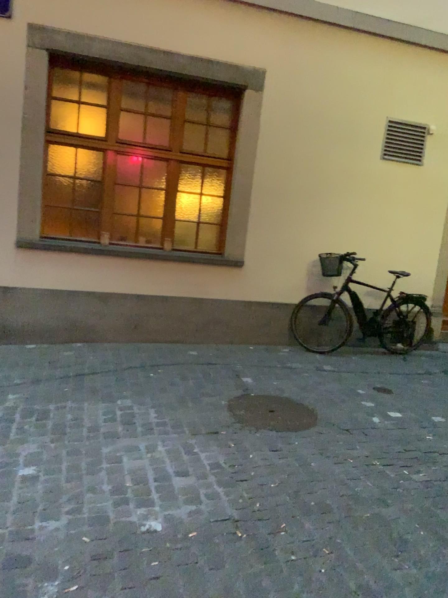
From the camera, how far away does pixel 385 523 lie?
2.43 meters

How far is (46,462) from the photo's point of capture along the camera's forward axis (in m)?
2.83

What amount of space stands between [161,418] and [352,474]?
1392mm

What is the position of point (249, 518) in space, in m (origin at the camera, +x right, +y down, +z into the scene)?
(0.13, 1.09, 2.40)

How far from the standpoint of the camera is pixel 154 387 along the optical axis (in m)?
4.20

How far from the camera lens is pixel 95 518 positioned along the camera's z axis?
91.5 inches

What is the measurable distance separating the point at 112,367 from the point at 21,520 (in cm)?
236

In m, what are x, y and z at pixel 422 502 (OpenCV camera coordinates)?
(1.07, 1.12, 2.67)

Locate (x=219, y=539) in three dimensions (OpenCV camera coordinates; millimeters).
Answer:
(-17, 1105, 2225)

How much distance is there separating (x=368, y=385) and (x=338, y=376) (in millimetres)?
323

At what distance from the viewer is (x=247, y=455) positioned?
311 centimetres

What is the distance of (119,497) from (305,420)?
1.70 meters

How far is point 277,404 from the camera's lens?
4066 millimetres

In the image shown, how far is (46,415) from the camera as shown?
137 inches

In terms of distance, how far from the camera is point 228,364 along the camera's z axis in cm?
497

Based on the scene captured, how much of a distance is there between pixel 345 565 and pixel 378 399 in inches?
96.3

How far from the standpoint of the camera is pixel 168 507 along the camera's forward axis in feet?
8.07
